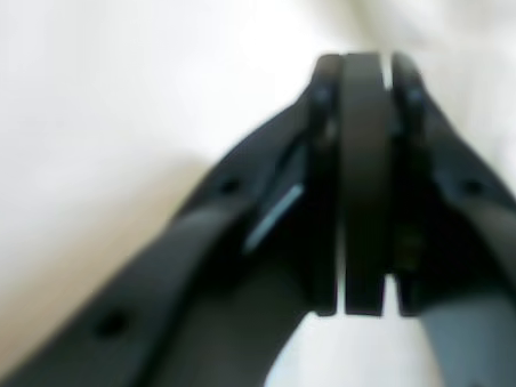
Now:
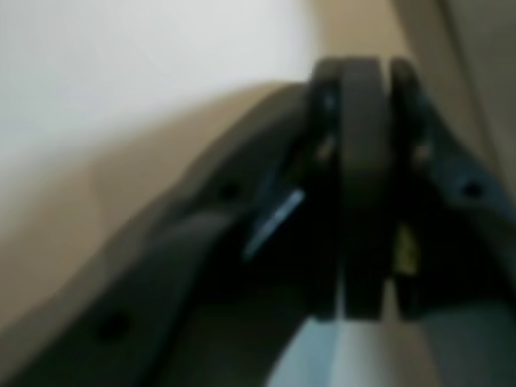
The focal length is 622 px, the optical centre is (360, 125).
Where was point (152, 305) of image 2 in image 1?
on the gripper
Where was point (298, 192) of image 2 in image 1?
on the gripper
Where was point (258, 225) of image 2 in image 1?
on the gripper
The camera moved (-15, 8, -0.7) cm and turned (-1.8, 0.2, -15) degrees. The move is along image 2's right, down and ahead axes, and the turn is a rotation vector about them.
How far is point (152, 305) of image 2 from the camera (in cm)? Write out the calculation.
Match in image 1: it moves with the camera, so can't triangulate
Depth ≈ 6.7 cm
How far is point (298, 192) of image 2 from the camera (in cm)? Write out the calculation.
Match in image 1: it moves with the camera, so can't triangulate
Depth ≈ 9.1 cm
